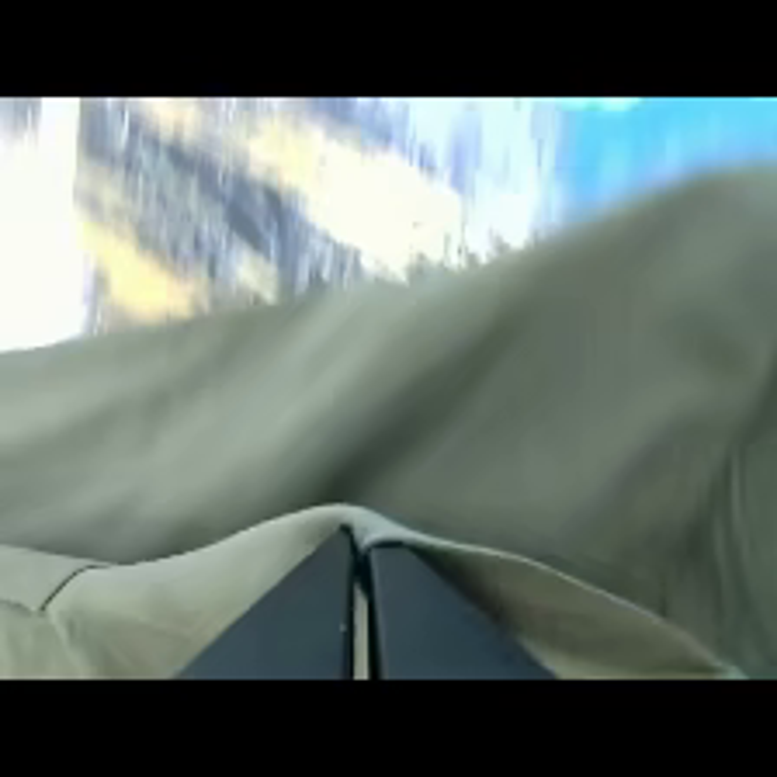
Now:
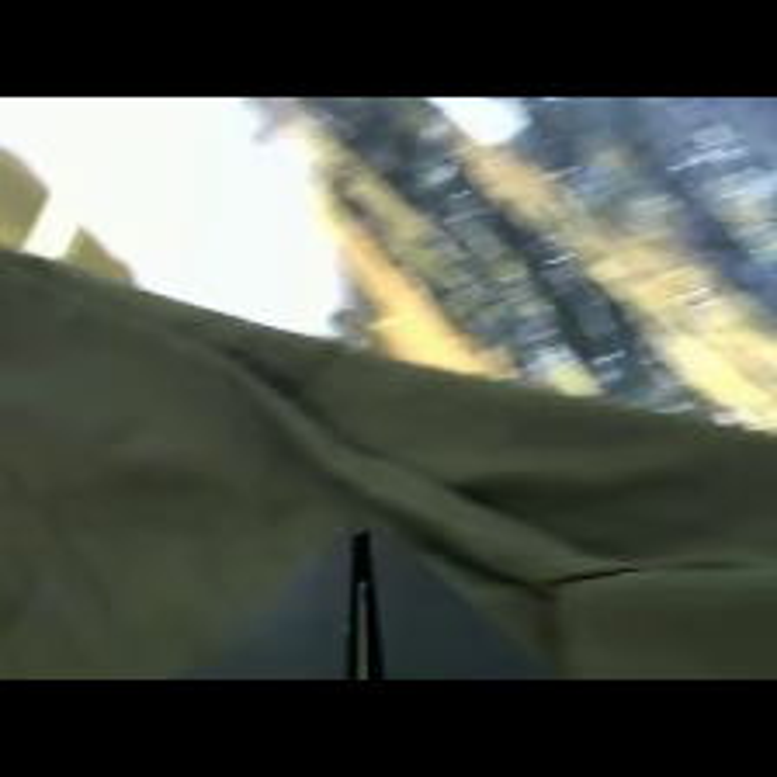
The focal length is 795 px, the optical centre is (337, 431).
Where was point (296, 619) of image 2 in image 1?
on the gripper
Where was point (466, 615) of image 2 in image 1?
on the gripper
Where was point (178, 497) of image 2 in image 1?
out of view
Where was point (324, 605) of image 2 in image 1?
on the gripper
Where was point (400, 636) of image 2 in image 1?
on the gripper
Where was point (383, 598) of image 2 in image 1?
on the gripper
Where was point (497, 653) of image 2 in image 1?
on the gripper
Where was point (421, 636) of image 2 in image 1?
on the gripper
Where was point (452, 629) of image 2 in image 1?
on the gripper
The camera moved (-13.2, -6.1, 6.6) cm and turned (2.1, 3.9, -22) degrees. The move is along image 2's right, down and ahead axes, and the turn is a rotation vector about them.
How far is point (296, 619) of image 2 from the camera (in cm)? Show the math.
Match in image 1: it moves with the camera, so can't triangulate
Estimated depth ~ 11.8 cm
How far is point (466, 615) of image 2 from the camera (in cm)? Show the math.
Match in image 1: it moves with the camera, so can't triangulate
Estimated depth ~ 11.6 cm
